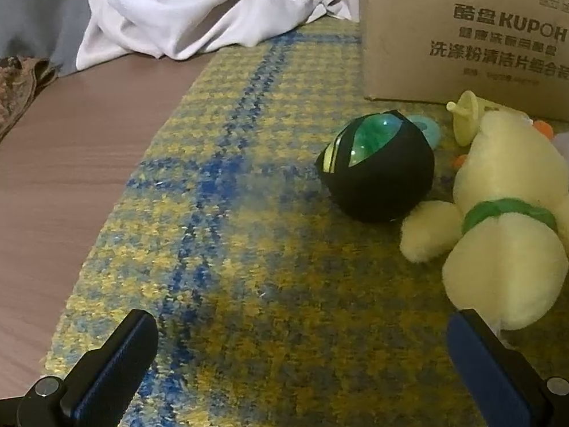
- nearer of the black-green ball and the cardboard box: black-green ball
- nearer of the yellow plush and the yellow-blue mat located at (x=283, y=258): yellow plush
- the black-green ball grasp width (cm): 6.0
